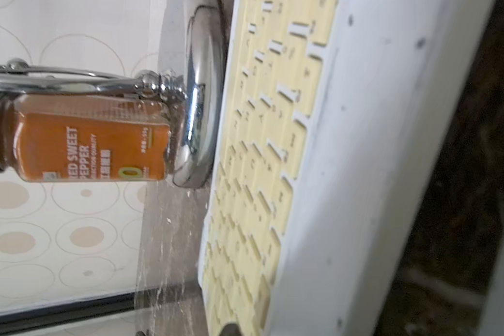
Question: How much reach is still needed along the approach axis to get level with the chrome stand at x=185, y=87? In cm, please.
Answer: 13.4 cm

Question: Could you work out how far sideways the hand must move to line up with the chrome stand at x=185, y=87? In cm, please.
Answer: 6.4 cm left

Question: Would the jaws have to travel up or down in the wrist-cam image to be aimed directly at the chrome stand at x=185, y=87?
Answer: up

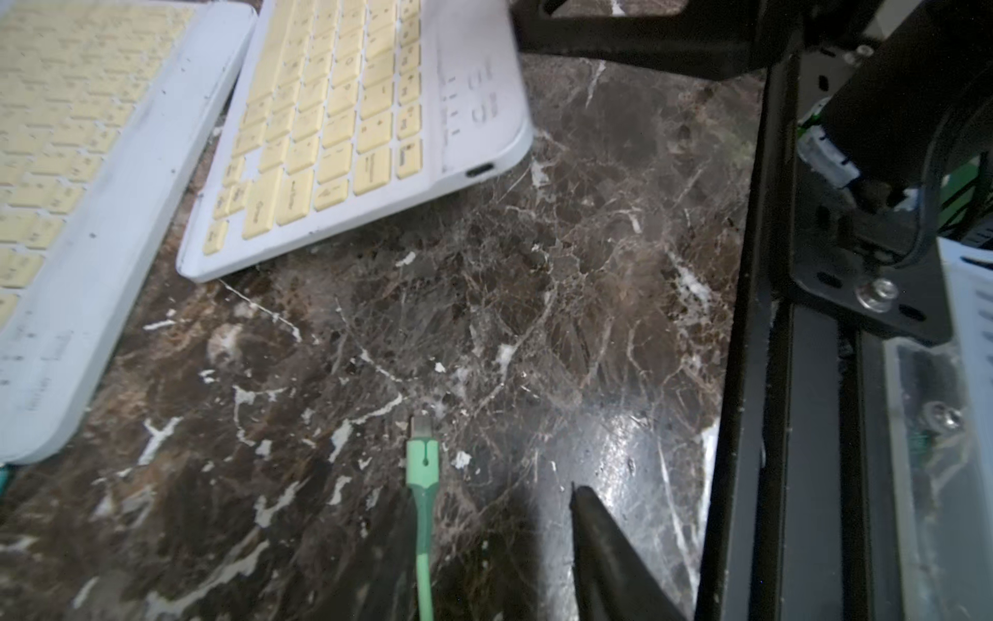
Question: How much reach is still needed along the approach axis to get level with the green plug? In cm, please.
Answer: 2.6 cm

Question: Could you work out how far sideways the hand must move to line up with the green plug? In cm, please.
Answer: 2.5 cm left

